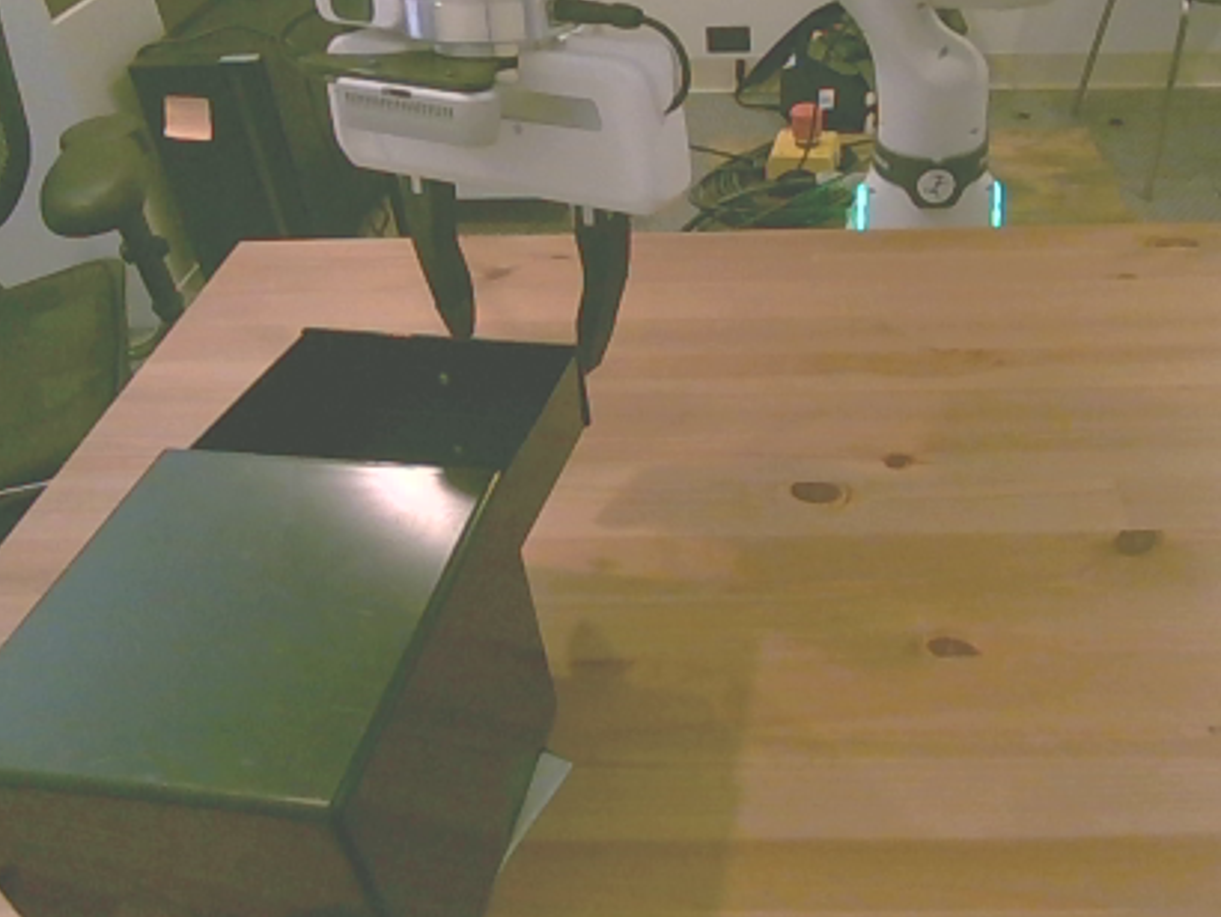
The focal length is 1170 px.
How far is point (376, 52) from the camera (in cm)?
57.3
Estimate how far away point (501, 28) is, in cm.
52.5
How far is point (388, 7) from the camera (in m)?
0.540
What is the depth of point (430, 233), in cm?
62.2
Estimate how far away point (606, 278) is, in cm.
59.5
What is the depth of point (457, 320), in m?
0.645
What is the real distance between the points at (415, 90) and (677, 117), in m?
0.140
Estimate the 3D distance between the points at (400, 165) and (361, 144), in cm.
2.5
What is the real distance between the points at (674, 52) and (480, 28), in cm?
8.7
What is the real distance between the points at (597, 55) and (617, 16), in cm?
2.0
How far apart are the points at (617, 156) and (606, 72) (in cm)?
3.9
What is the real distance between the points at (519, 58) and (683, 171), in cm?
9.2
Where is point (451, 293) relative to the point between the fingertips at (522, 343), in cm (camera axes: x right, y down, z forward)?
-3.9, -2.8, -0.2
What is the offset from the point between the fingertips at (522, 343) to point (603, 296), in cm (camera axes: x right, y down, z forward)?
4.9, -2.5, -3.9
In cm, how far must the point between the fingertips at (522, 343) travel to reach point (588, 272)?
7.9
